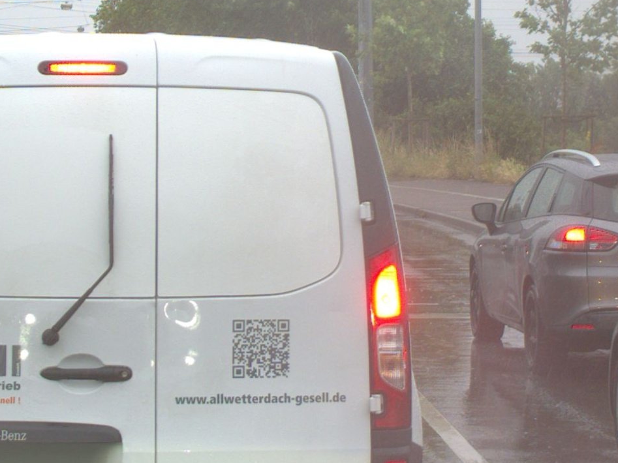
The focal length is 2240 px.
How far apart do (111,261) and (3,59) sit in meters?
0.62

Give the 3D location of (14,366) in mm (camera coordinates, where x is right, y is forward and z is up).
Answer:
(-756, 5733, -345)

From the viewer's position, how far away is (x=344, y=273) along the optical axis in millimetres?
5827

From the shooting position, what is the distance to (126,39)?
19.0 ft

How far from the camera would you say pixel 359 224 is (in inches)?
230

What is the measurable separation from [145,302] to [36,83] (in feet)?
2.08

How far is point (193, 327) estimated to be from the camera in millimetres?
5764

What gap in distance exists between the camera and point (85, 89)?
6.28 metres

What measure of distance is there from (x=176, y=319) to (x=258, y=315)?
0.69 feet

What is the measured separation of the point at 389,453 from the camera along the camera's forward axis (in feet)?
19.1

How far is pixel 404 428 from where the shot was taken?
19.2 feet

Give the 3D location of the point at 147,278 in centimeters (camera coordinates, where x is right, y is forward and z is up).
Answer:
(-42, 576, -12)

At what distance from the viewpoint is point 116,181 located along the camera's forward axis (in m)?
5.77

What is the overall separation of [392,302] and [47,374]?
1.27m

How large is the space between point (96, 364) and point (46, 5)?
36.6 inches

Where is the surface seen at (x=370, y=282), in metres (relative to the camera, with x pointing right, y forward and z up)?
(0.16, 5.85, -0.13)

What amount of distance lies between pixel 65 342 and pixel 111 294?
0.55 feet

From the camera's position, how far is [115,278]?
5757mm
